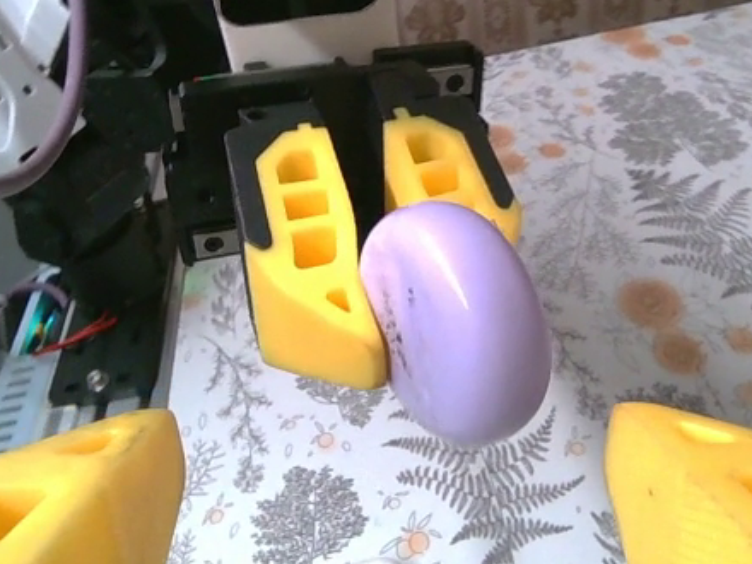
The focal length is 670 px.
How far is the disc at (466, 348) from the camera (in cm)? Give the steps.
Real span ≈ 4.5 cm
Edge pixels: (427, 202), (492, 442)
Span in pixels = √((492 - 427)² + (442 - 202)²) = 249 px
Depth = focal length × real span / span in pixels = 670 × 4.5 / 249 = 12.1 cm
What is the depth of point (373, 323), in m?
0.137
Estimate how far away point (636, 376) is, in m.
0.393
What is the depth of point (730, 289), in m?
0.430
